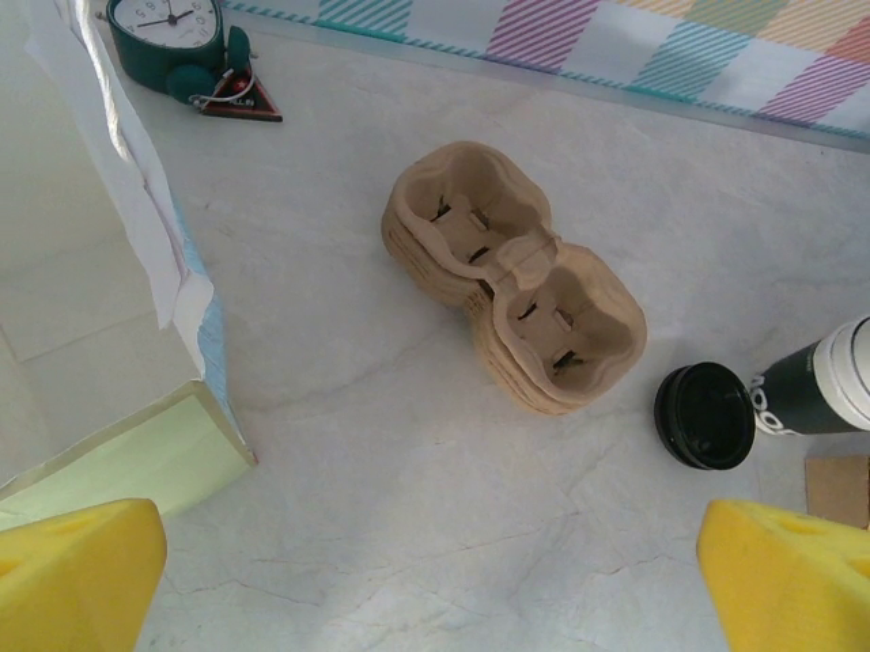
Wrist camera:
how far ahead along the gripper direction is the black lid roughly 311 mm
For the black lid, what's the left/right correction for the gripper? right 241 mm
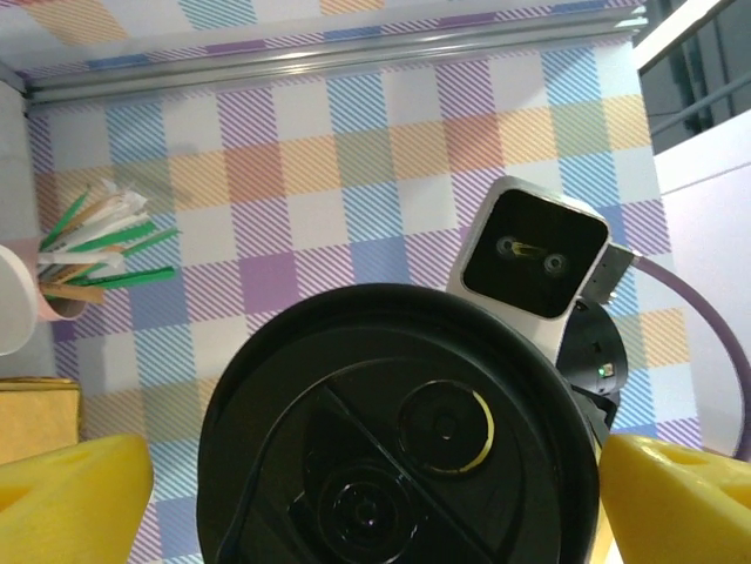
For the black lid, what's the left/right correction for the gripper? left 8 mm
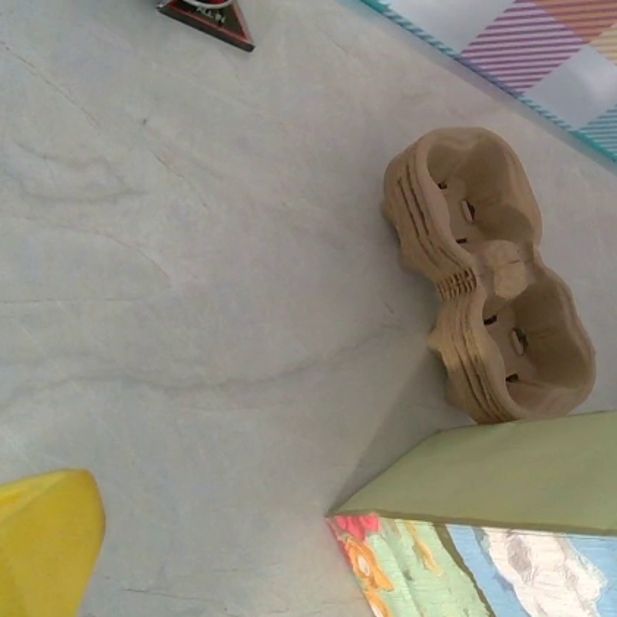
For the brown pulp cup carrier, what's the left/right correction for the gripper? right 111 mm
